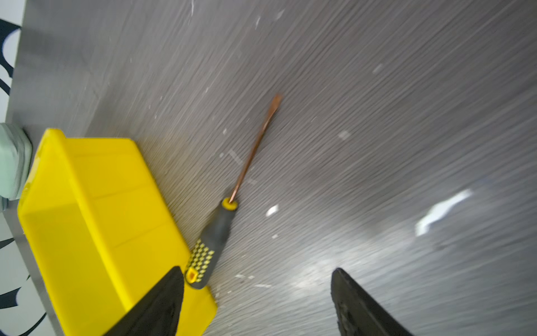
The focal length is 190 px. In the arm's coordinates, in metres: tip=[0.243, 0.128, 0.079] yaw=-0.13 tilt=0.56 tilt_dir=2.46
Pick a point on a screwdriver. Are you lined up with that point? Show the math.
Screwdriver: at (207, 250)
Spot straight below the gripper: (303, 221)
Offset right in the picture ~ -0.088 m
Offset up in the picture ~ -0.040 m
Picture right, in the arm's axes = (cos(yaw), sin(yaw)) = (cos(-0.13), sin(-0.13)) = (0.992, -0.130)
Picture up, in the arm's axes = (-sin(yaw), cos(yaw)) = (0.130, 0.992)
Move = offset right * picture right + offset up * picture up = -0.088 * (0.992, -0.130) + (-0.040) * (0.130, 0.992) = (-0.092, -0.028) m
New position = tip + move = (0.243, 0.128) + (-0.092, -0.028) = (0.151, 0.100) m
Length of the move = sqrt((-0.092)**2 + (-0.028)**2) = 0.096 m
Lined up (within 0.02 m)? 0.096 >= 0.02, so no
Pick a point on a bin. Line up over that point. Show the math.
Bin: at (107, 242)
Spot straight below the gripper: (303, 221)
Offset right in the picture ~ -0.147 m
Offset up in the picture ~ -0.019 m
Picture right, in the arm's axes = (cos(yaw), sin(yaw)) = (cos(-0.13), sin(-0.13)) = (0.992, -0.130)
Picture up, in the arm's axes = (-sin(yaw), cos(yaw)) = (0.130, 0.992)
Move = offset right * picture right + offset up * picture up = -0.147 * (0.992, -0.130) + (-0.019) * (0.130, 0.992) = (-0.148, 0.000) m
New position = tip + move = (0.243, 0.128) + (-0.148, 0.000) = (0.095, 0.128) m
Length of the move = sqrt((-0.148)**2 + 0.000**2) = 0.148 m
Lined up already (within 0.02 m)? 0.148 >= 0.02, so no
